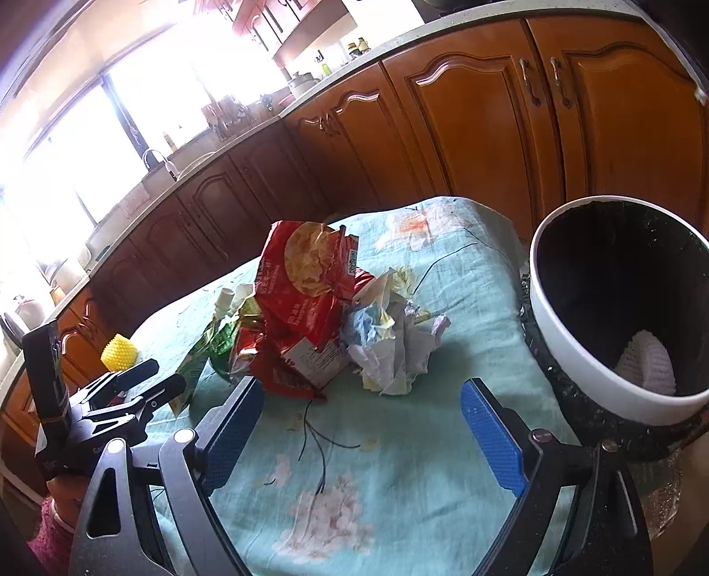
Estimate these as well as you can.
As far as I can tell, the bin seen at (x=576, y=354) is one hundred ten millimetres from the camera.
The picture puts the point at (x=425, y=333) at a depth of one hundred thirty-nine millimetres.
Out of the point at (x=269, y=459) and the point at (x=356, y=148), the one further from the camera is the point at (x=356, y=148).
